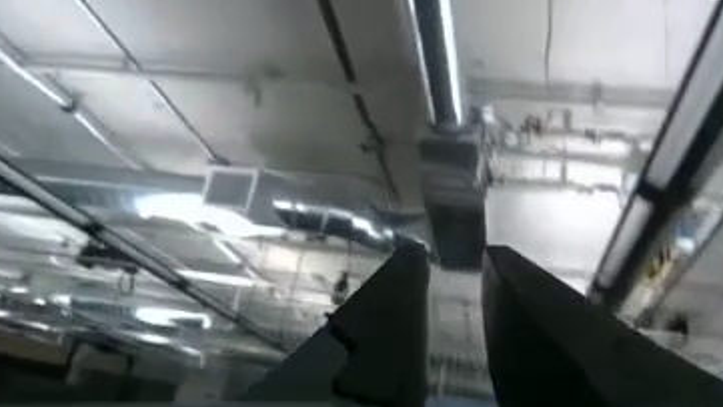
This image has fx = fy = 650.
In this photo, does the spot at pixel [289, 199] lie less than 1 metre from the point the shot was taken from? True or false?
false
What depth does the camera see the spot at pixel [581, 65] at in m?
It's about 1.85 metres away.
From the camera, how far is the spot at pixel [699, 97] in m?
Maybe 1.27 metres.
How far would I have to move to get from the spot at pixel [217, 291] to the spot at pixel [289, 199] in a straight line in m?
1.45 metres
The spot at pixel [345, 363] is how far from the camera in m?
The camera is 0.07 metres from the spot at pixel [345, 363].
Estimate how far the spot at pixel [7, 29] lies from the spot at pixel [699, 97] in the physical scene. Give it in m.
Somewhere around 2.19 metres.
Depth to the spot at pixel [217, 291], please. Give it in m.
Roughly 4.17 metres from the viewpoint.
